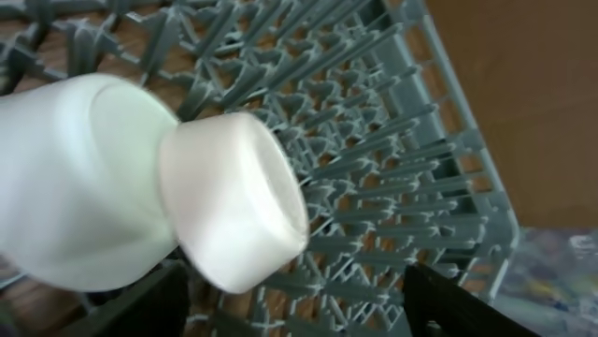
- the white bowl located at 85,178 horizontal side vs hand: left
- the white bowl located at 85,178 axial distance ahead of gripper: 39 mm
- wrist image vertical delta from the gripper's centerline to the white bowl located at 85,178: up: 15 mm
